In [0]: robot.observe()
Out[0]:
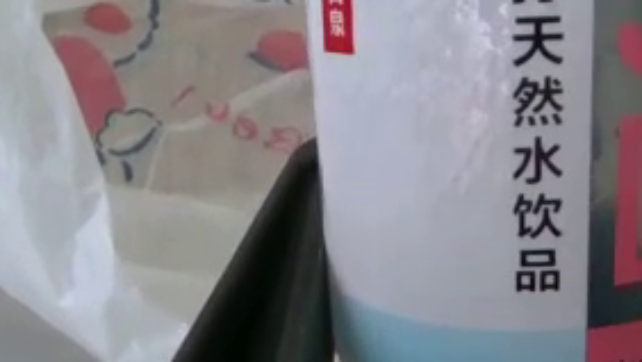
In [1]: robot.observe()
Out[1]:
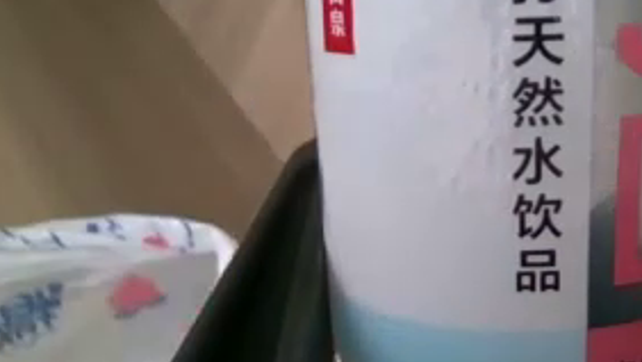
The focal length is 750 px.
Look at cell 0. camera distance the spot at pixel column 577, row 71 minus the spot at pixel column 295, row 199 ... -0.034 meters
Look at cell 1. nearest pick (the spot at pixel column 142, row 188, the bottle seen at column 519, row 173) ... the bottle seen at column 519, row 173
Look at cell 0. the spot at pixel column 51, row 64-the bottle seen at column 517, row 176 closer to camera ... the bottle seen at column 517, row 176
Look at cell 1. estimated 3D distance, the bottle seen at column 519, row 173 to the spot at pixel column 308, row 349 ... 0.031 meters
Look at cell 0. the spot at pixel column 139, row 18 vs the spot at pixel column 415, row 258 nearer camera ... the spot at pixel column 415, row 258
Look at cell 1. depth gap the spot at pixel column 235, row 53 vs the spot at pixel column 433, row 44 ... 0.659 meters
